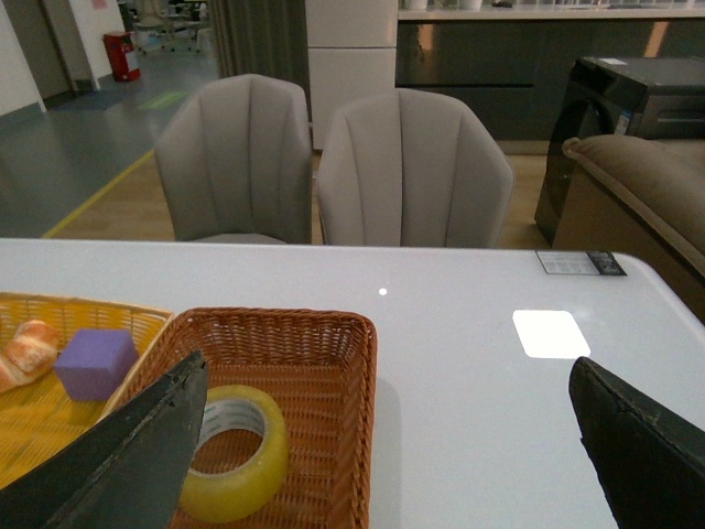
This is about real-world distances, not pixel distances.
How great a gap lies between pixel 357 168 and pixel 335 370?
0.631 m

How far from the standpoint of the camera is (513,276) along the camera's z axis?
2.502 ft

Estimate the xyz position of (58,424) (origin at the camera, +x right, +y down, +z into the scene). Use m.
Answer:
(-0.326, 0.172, 0.482)

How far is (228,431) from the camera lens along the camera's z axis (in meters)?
0.466

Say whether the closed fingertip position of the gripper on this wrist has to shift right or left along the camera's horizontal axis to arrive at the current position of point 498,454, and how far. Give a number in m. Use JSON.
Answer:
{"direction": "right", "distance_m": 0.146}

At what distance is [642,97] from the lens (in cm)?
155.5

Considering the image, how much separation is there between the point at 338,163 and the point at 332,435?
2.229 ft

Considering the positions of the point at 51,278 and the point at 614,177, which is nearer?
the point at 51,278

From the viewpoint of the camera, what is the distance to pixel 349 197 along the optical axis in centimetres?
104.2

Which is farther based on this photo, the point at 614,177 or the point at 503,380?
the point at 614,177

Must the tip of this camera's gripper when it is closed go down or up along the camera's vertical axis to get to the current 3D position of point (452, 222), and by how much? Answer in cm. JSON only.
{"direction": "up", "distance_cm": 14.1}

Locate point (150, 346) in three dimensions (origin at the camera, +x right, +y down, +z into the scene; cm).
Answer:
(-22.8, 8.7, 49.3)

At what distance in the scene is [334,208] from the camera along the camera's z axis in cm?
100.0

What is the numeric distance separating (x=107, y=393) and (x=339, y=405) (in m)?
0.267

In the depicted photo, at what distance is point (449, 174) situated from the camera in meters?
1.050

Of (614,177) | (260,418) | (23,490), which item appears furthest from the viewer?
(614,177)

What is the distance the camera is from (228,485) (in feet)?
1.176

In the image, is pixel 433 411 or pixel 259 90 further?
pixel 259 90

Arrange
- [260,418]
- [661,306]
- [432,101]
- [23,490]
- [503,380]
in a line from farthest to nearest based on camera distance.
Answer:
[432,101] → [661,306] → [503,380] → [260,418] → [23,490]

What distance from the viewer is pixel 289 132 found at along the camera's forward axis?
1143mm

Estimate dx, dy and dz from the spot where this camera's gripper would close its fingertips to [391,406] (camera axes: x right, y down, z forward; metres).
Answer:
(0.037, 0.136, 0.410)

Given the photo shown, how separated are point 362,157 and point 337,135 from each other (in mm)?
80

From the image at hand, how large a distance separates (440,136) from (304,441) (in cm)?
79.2

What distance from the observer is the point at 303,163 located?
3.808ft

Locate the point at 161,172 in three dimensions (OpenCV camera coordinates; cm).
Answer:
(-54.4, -27.7, 124.2)

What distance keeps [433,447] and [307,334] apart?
19.3cm

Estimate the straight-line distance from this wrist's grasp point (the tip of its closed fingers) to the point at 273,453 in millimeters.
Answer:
327
